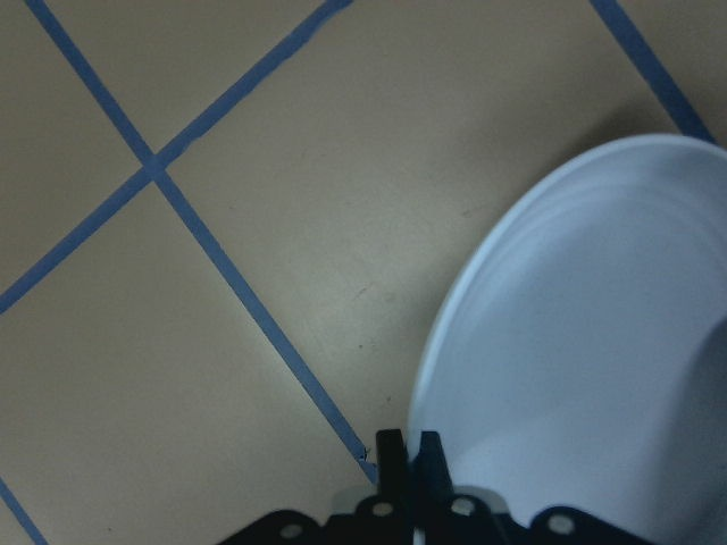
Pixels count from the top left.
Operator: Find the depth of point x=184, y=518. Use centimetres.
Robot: 33.6 cm
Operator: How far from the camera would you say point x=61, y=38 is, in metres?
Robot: 0.303 m
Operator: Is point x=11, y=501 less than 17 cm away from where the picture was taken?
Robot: No
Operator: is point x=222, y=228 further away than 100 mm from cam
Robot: Yes
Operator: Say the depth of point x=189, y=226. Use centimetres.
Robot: 30.5 cm
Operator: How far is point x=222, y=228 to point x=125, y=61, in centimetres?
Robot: 10.9 cm
